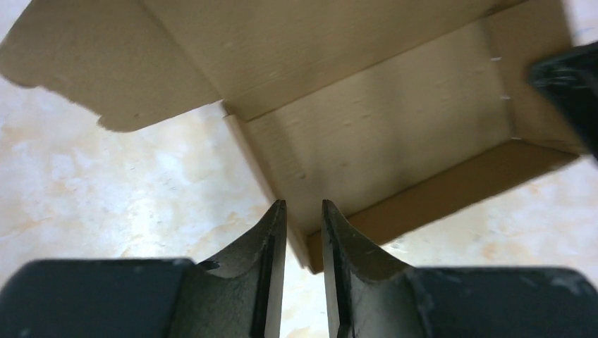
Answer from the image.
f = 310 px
Input: How far to the left or right of where the gripper is pointing is the box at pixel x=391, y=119? Roughly is fine.
Output: 6 centimeters right
Input: how far ahead along the gripper direction is the box
Roughly is fine.
Output: approximately 8 centimeters
